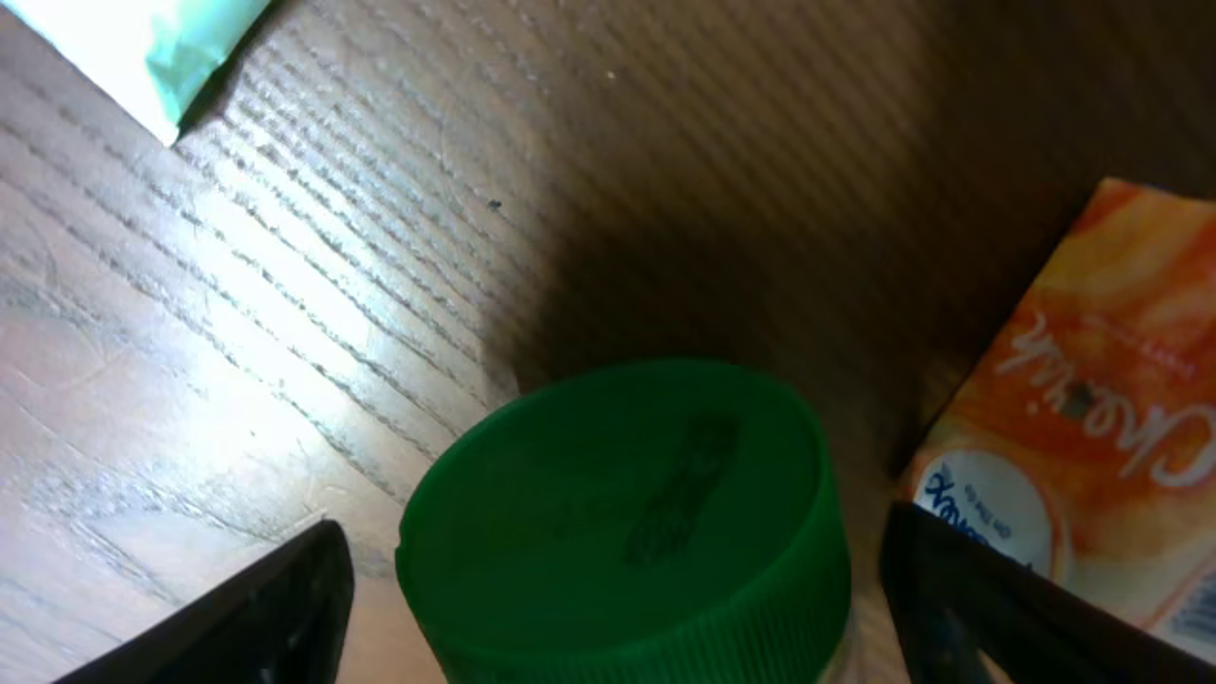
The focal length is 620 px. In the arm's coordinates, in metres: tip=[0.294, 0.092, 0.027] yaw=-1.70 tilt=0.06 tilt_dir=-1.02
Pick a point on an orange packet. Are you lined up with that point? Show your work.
Orange packet: pixel (1061, 466)
Going straight down, the gripper lands at: (593, 432)
Gap right in the picture ≈ 0.073 m
Gap up in the picture ≈ 0.014 m (as if seen from straight overhead; perspective puts the point's pixel below the landing spot)
Picture right, in the arm's axes = (cos(yaw), sin(yaw)) = (cos(-1.70), sin(-1.70)) = (-0.129, -0.992)
Picture up, in the arm's axes = (-sin(yaw), cos(yaw)) = (0.992, -0.129)
Move = gap right * picture right + gap up * picture up = 0.073 * (-0.129, -0.992) + 0.014 * (0.992, -0.129) = (0.004, -0.074) m
Goal = tip + move = (0.294, 0.092) + (0.004, -0.074) = (0.298, 0.018) m
Length of the move = sqrt(0.004^2 + (-0.074)^2) = 0.074 m
Lined up (within 0.02 m)? 0.074 >= 0.02, so no
